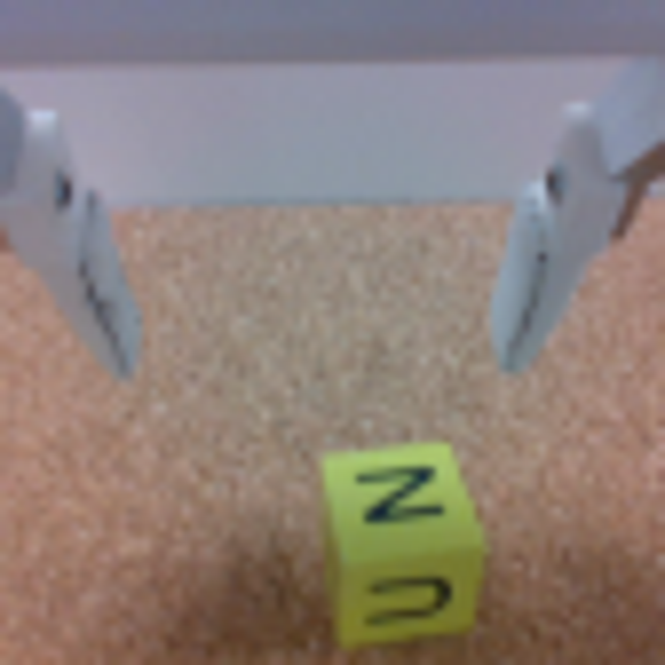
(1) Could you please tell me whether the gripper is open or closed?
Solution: It is open.
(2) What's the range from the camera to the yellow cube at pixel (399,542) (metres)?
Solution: 0.191 m
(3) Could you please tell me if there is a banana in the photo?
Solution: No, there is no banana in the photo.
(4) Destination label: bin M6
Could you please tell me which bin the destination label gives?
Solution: The destination label gives bin M6.
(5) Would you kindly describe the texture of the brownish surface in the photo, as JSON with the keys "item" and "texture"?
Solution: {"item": "brownish surface", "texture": "speckled and grainy, like cork"}
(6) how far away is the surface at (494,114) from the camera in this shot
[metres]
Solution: 0.374 m
